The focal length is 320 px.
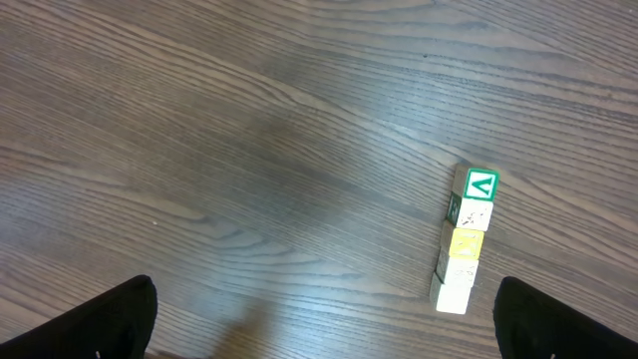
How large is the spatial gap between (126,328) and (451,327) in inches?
14.61

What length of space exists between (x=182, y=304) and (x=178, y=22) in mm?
308

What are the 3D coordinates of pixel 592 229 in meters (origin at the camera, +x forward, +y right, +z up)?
(0.338, 0.287, -0.052)

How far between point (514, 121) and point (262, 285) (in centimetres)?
31.8

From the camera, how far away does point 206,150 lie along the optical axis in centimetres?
34.1

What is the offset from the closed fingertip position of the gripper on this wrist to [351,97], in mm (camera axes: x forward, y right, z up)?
(229, 32, 117)

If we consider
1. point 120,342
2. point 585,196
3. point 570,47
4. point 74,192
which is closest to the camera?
point 120,342

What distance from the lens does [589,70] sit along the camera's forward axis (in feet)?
1.015

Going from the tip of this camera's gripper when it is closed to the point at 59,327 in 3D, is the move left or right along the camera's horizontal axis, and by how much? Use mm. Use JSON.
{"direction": "left", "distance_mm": 52}

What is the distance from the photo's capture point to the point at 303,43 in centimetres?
31.7

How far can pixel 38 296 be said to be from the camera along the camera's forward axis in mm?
382

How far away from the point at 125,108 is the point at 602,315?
1.850 ft

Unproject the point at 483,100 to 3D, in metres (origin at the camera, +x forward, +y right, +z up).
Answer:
(0.319, 0.162, 0.079)

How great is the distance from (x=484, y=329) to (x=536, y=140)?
0.709ft

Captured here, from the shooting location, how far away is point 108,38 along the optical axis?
12.75 inches

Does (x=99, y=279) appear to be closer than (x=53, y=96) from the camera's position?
No

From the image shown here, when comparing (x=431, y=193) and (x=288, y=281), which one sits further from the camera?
(x=288, y=281)

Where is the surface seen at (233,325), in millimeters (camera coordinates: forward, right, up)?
(378, -101, -170)

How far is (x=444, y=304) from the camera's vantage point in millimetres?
330

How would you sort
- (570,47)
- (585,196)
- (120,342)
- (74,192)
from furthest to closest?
(74,192)
(585,196)
(570,47)
(120,342)

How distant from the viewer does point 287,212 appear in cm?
35.0

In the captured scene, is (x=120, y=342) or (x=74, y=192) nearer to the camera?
(x=120, y=342)

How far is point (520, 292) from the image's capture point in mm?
82

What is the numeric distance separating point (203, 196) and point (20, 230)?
22.2 cm

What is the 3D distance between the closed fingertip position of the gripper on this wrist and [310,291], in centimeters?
28.6

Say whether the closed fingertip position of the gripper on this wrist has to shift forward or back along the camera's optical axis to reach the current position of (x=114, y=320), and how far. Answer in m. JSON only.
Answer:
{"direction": "back", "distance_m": 0.020}

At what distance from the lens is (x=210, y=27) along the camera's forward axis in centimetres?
31.8
